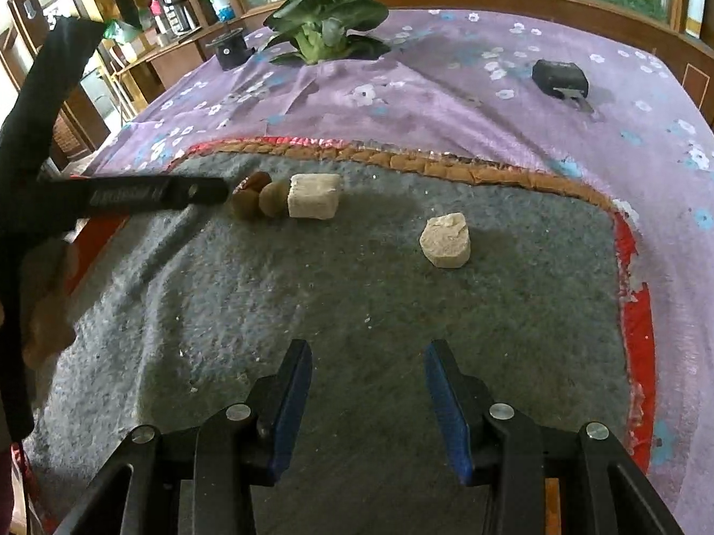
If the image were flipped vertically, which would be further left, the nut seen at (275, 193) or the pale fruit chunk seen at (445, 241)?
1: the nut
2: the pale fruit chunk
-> 1
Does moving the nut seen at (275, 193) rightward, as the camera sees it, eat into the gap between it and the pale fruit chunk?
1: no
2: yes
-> 2
